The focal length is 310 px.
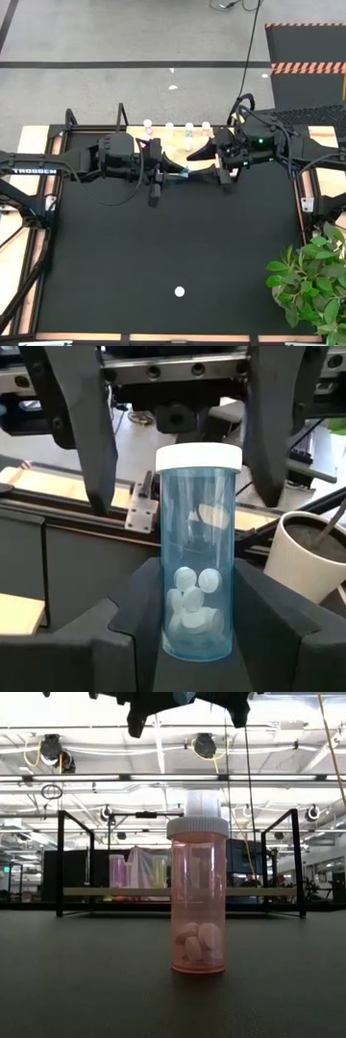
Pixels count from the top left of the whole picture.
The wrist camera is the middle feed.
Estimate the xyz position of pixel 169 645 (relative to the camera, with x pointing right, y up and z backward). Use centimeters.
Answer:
(-0.1, -3.8, -9.3)

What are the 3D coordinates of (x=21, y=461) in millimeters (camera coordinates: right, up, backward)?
(-1227, 462, -2478)

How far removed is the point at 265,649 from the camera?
75 millimetres

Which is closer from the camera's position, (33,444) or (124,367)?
(124,367)

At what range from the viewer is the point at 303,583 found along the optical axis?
474mm

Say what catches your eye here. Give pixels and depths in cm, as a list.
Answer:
- teal-blue medicine bottle (197,567): 9.3 cm

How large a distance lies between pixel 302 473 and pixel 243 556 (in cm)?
42.8

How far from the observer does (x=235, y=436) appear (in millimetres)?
1025

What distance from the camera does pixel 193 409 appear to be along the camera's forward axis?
16.9 cm

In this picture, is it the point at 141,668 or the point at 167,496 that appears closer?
the point at 141,668

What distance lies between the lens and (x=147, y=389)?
156mm

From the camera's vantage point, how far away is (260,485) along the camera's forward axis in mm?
106

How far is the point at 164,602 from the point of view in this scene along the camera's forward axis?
96 mm

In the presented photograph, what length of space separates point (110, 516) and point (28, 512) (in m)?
0.155

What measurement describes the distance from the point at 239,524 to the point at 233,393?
565 mm

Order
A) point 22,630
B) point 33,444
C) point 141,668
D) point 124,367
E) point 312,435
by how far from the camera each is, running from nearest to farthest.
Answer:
point 141,668, point 124,367, point 22,630, point 312,435, point 33,444

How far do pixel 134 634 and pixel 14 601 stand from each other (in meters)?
0.378

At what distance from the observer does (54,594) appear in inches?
17.98
